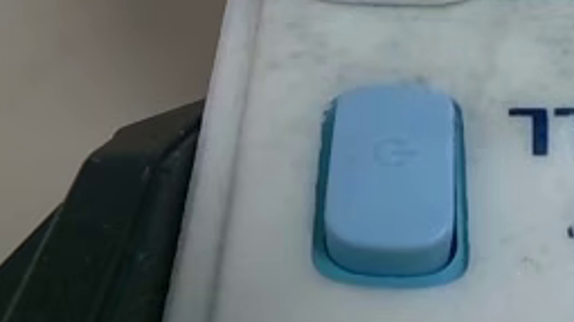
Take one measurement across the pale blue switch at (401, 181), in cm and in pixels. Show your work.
Real span ≈ 1.1 cm
Opposite edges: (327, 181), (458, 181)
Span in the image = 458 - 327 = 131 px
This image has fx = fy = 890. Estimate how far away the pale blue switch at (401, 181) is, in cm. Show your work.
Depth = focal length · real span / span in the image = 890 · 1.1 / 131 = 7.5 cm
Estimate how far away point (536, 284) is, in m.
0.074
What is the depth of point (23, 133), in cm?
11.5
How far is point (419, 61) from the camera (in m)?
0.091
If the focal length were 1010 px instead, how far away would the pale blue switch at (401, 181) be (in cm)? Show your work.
Depth = focal length · real span / span in the image = 1010 · 1.1 / 131 = 8.5 cm
